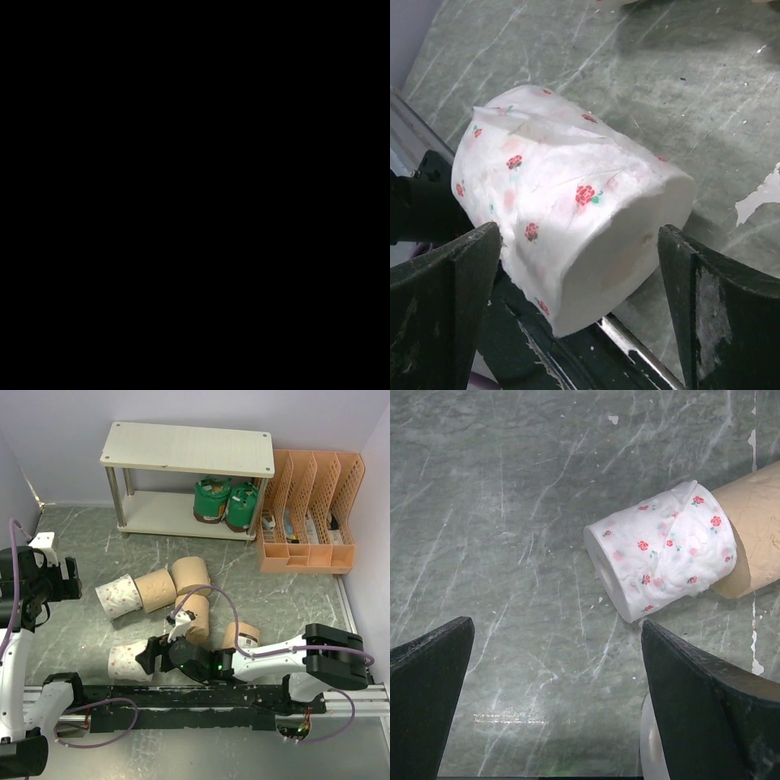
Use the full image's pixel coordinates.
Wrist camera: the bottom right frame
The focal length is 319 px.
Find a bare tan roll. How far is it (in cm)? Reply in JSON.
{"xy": [777, 524], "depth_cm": 29.0}
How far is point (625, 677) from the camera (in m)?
0.38
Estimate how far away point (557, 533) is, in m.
0.38
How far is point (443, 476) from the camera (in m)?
0.38
